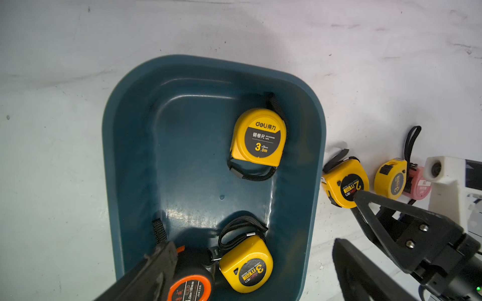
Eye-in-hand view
In the gripper's camera frame, the direction toward the dark teal storage box @ (125,156) is up.
Aligning the TCP with the dark teal storage box @ (125,156) requires a shift to the left.
Compared with the fingertips, the yellow tape measure @ (258,138) sits off to the side by 1.1 cm to the right.
From the fingertips, the distance to the pink tape measure @ (417,185) comes to 36.7 cm.
The approach depth from the fingertips to the yellow tape measure @ (258,138) is about 9.5 cm.
